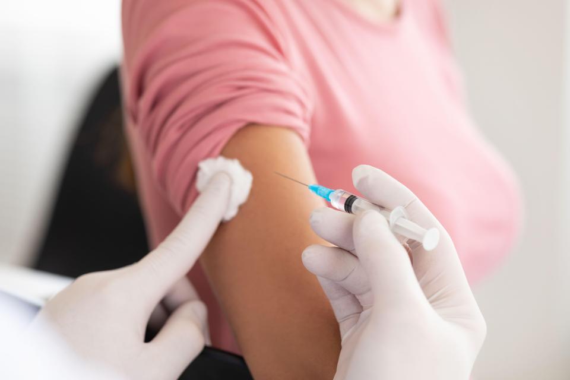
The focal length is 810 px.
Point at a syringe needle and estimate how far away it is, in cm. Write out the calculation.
Position in the image: (291, 179)
Opposite edges: (273, 171), (308, 186)
Size in the image = √((308 - 273)² + (186 - 171)²) = 38 px
True size ≈ 2.6 cm
Distance = focal length · true size / size in the image = 810 · 2.6 / 38 = 55.4 cm
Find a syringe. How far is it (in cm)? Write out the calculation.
Position in the image: (390, 214)
Opposite edges: (276, 171), (439, 240)
Size in the image = √((439 - 276)² + (240 - 171)²) = 177 px
True size ≈ 10.1 cm
Distance = focal length · true size / size in the image = 810 · 10.1 / 177 = 46.2 cm
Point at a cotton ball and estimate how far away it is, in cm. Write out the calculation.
Position in the image: (236, 181)
Opposite edges: (206, 159), (244, 201)
Size in the image = √((244 - 206)² + (201 - 159)²) = 57 px
True size ≈ 3.9 cm
Distance = focal length · true size / size in the image = 810 · 3.9 / 57 = 55.4 cm
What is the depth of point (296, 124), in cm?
57.7
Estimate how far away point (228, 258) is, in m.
0.554
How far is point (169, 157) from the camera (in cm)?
58.1
